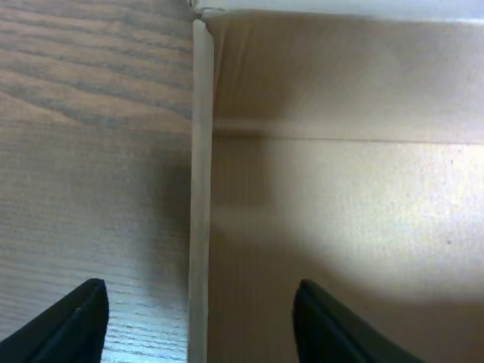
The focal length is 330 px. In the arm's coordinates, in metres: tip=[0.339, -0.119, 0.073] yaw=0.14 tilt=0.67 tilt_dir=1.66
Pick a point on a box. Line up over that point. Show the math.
Box: at (407, 131)
Spot straight below the gripper: (188, 276)
Error right in the image ≈ 0.117 m
Error up in the image ≈ 0.078 m
Image right, in the arm's axes = (cos(yaw), sin(yaw)) = (cos(0.14), sin(0.14)) = (0.990, 0.140)
Image up, in the arm's axes = (-sin(yaw), cos(yaw)) = (-0.140, 0.990)
Move = error right × image right + error up × image up = 0.117 × (0.990, 0.140) + 0.078 × (-0.140, 0.990) = (0.105, 0.094) m
Goal = tip + move = (0.339, -0.119) + (0.105, 0.094) = (0.444, -0.025) m
Length of the move = √(0.105² + 0.094²) = 0.141 m
Lined up already (within 0.02 m)? 0.141 ≥ 0.02, so no
